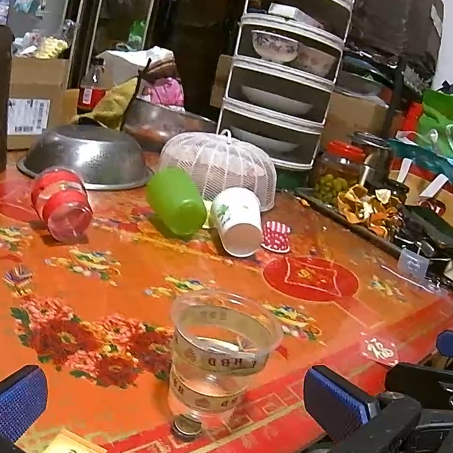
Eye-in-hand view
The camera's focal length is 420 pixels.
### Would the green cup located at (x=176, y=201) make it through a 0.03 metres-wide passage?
no

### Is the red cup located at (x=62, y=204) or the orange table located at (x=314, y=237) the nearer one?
the red cup

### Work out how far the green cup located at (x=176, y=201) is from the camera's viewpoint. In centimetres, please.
51.5 centimetres

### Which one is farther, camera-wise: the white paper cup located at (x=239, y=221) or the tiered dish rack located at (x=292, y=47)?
the tiered dish rack

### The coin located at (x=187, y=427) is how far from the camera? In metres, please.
0.267 metres

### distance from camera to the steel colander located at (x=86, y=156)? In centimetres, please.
64.2 centimetres

